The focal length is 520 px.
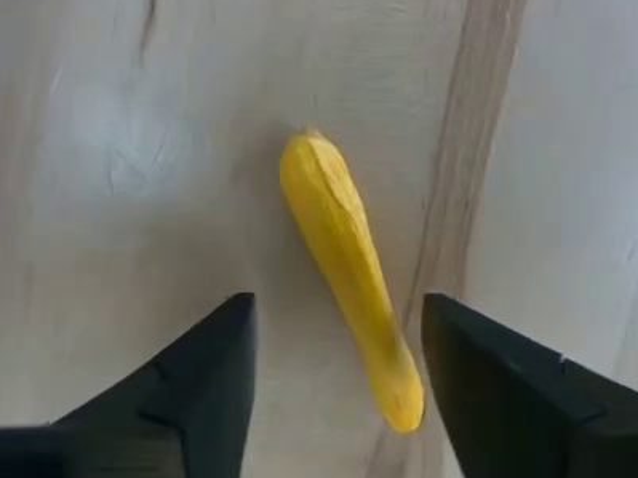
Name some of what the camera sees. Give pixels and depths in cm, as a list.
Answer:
- small yellow vegetable [349,274]: 10.8 cm

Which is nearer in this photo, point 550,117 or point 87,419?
point 87,419

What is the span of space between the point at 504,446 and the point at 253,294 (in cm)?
5.2

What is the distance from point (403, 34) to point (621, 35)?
5.0 cm

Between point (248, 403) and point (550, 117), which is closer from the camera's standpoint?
point (248, 403)

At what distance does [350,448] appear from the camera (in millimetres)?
124

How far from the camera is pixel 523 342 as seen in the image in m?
0.083

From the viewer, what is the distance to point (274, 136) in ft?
0.358

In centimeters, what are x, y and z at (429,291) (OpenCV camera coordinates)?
(2.5, 1.2, 12.0)

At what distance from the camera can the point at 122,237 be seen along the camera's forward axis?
10.9cm

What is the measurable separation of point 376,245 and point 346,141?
0.024m

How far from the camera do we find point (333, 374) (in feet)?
0.395

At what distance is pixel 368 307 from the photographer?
4.32 inches

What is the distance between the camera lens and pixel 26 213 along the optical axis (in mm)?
105

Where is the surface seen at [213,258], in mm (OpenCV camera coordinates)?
(-23, 4, 112)

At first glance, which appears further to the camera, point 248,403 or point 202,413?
point 248,403

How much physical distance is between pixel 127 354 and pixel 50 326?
0.017 meters

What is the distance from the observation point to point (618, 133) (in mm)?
119
